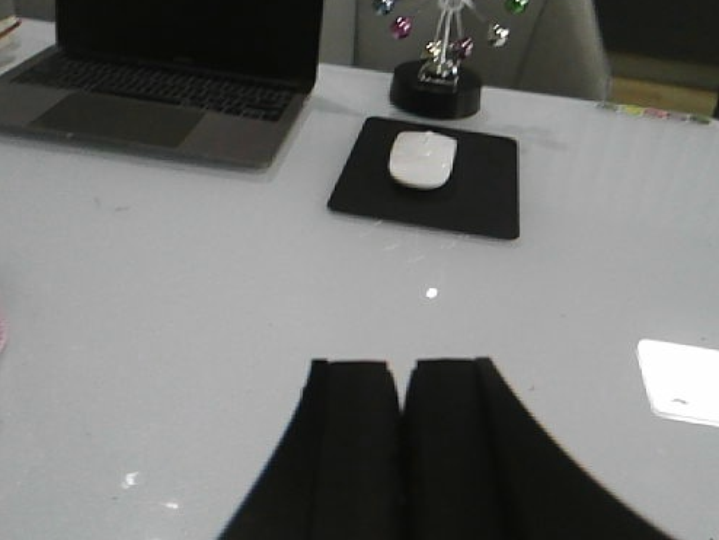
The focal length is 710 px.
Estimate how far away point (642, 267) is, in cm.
55.9
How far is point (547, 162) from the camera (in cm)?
70.8
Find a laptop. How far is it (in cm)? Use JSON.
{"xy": [182, 56], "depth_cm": 80.2}
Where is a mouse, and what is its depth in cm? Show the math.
Pixel: (421, 157)
Edge pixels: (390, 153), (451, 165)
Span in the image = sqrt((451 - 390)^2 + (165 - 153)^2) = 62 px
Actual span: about 5.6 cm
Depth = focal length * actual span / span in the image = 710 * 5.6 / 62 = 64.1 cm
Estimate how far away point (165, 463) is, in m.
0.369
